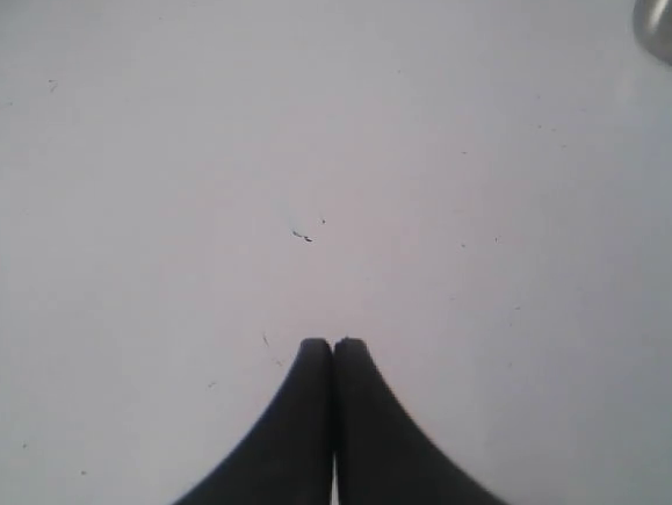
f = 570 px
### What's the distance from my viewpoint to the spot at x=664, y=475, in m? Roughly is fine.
0.26

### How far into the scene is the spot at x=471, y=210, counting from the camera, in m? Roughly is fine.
0.35

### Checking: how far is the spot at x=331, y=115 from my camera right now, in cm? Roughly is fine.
41

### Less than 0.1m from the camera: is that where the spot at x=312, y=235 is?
no

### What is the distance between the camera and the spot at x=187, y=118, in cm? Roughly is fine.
42

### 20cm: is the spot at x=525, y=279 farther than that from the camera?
yes

